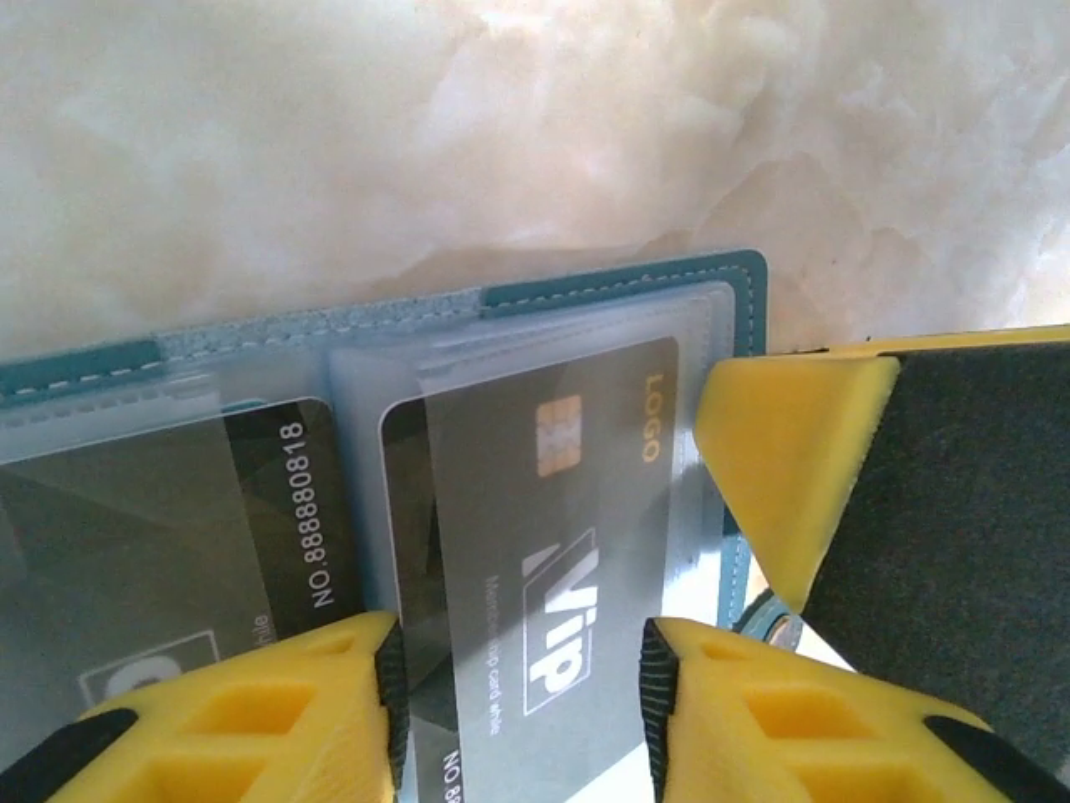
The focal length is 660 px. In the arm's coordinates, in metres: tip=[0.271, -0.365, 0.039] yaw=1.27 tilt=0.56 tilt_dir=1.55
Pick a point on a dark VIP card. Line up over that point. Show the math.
Dark VIP card: at (552, 519)
Going straight down, the gripper lands at: (498, 613)
Offset right in the image ~ 0.011 m
Offset up in the image ~ 0.013 m
Image right, in the arm's axes = (cos(yaw), sin(yaw)) = (cos(1.27), sin(1.27)) = (0.296, 0.955)
Image up, in the arm's axes = (-sin(yaw), cos(yaw)) = (-0.955, 0.296)
Move = offset right * image right + offset up * image up = 0.011 * (0.296, 0.955) + 0.013 * (-0.955, 0.296) = (-0.009, 0.014) m
Goal = tip + move = (0.271, -0.365) + (-0.009, 0.014) = (0.262, -0.351) m
Distance to move = sqrt((-0.009)**2 + 0.014**2) = 0.017 m
Lined up before moving (within 0.02 m)? 0.017 < 0.02, so yes
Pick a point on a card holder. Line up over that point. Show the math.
Card holder: at (627, 288)
Going straight down, the gripper lands at: (498, 613)
Offset right in the image ~ 0.032 m
Offset up in the image ~ 0.046 m
Image right, in the arm's axes = (cos(yaw), sin(yaw)) = (cos(1.27), sin(1.27)) = (0.296, 0.955)
Image up, in the arm's axes = (-sin(yaw), cos(yaw)) = (-0.955, 0.296)
Move = offset right * image right + offset up * image up = 0.032 * (0.296, 0.955) + 0.046 * (-0.955, 0.296) = (-0.034, 0.044) m
Goal = tip + move = (0.271, -0.365) + (-0.034, 0.044) = (0.237, -0.321) m
Distance to move = sqrt((-0.034)**2 + 0.044**2) = 0.056 m
Lined up before moving (within 0.02 m)? 0.056 >= 0.02, so no
